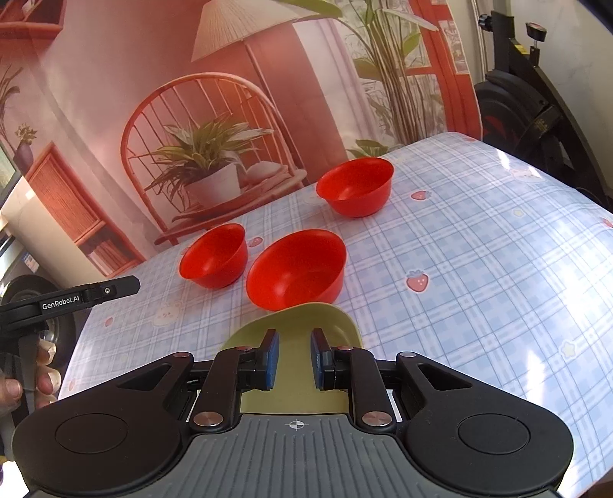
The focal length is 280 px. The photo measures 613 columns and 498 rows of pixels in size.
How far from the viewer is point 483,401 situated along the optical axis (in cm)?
5.4

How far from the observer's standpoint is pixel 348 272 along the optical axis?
33.8 centimetres

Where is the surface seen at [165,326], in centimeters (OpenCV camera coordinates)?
(-21.6, 11.7, 39.2)

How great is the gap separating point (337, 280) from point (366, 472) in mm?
233

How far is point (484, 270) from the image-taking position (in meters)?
0.26

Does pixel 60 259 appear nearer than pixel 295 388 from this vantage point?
No

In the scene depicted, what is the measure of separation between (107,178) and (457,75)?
0.92 meters

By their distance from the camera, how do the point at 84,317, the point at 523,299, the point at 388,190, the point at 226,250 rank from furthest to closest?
the point at 84,317
the point at 226,250
the point at 388,190
the point at 523,299

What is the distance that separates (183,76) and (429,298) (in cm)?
61.5

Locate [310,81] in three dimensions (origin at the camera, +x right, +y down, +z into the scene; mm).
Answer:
(12, -371, 556)

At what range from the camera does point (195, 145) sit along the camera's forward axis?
0.60 meters

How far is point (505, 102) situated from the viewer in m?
0.56

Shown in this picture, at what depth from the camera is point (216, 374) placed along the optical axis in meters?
0.07

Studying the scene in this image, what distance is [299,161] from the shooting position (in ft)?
2.23

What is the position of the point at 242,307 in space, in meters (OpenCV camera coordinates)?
(-0.083, 0.076, 0.362)

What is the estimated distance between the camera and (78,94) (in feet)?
1.46

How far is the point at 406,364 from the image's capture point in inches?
3.12

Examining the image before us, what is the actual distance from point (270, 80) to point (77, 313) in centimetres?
147.7

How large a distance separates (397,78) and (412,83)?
0.127 feet

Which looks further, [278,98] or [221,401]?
[278,98]

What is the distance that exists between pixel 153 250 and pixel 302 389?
698 millimetres

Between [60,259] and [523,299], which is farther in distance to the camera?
[60,259]

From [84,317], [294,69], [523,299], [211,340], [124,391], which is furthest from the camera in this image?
[84,317]
